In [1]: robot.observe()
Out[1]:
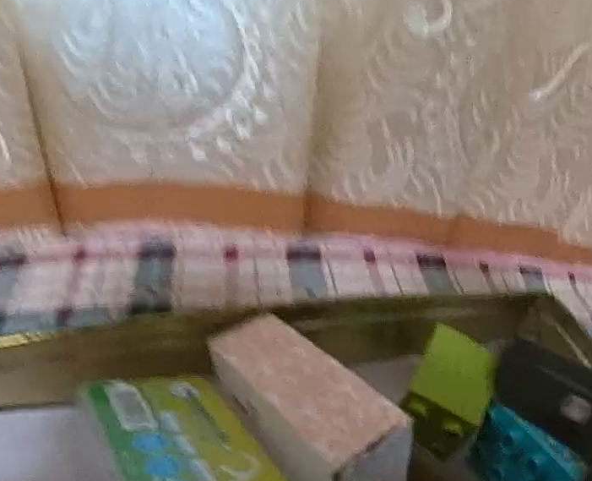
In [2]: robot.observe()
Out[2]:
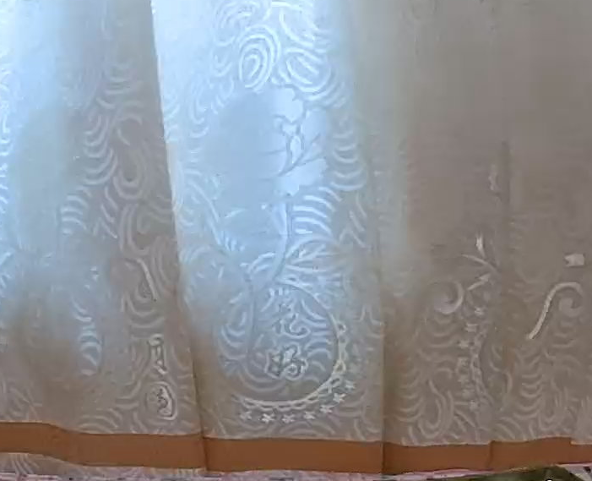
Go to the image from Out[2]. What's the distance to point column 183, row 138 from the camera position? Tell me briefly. 379 millimeters.
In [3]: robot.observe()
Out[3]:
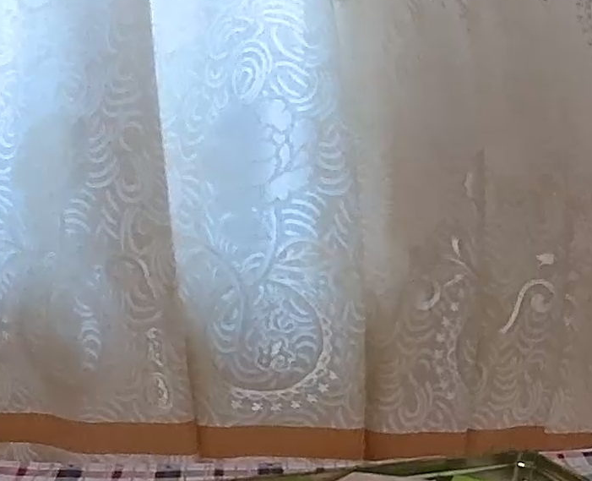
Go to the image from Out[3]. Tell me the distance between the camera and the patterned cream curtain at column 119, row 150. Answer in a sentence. It's 376 millimeters away.
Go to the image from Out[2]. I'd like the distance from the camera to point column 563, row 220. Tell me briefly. About 396 millimeters from the camera.
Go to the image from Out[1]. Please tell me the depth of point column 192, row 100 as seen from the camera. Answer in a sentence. Point column 192, row 100 sits about 259 millimeters away.
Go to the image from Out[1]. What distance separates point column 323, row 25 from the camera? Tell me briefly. 252 millimeters from the camera.
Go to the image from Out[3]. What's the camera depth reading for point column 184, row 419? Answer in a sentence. That's 408 millimeters.
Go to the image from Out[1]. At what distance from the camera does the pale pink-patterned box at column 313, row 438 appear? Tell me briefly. Somewhere near 125 millimeters.
